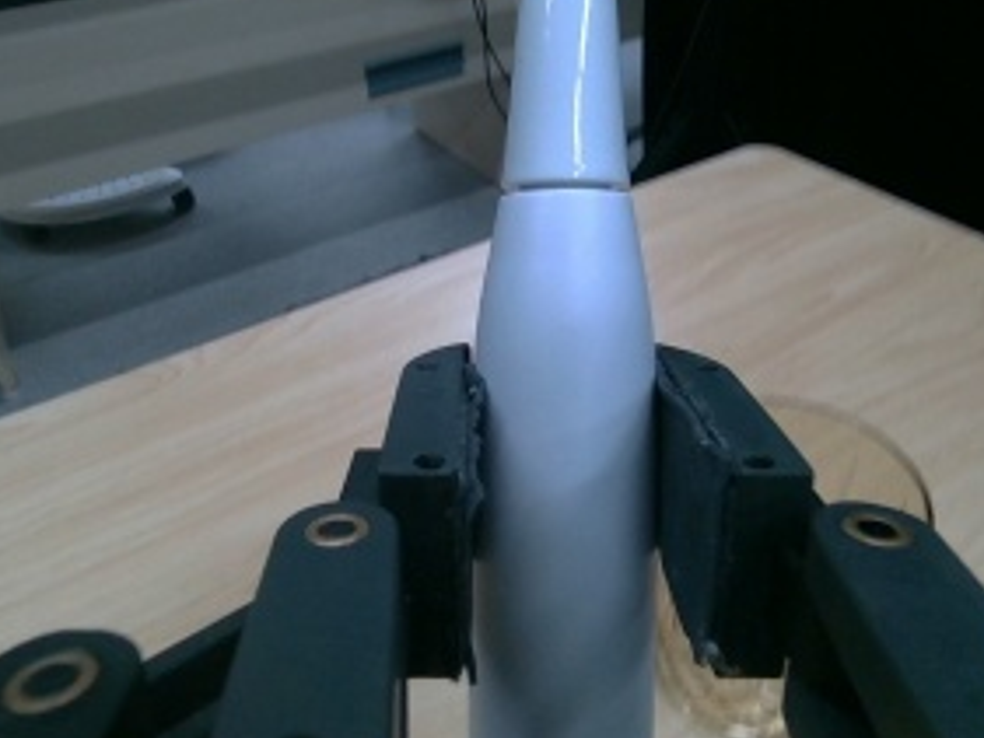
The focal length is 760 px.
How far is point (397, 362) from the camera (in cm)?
44.0
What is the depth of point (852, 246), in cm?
51.0
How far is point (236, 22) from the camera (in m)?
1.216
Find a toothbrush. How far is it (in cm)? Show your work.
Pixel: (562, 299)
Opposite edges: (477, 367), (653, 367)
Size in the image = 653 - 477 = 176 px
True size: about 2.2 cm
Depth = focal length * true size / size in the image = 760 * 2.2 / 176 = 9.5 cm
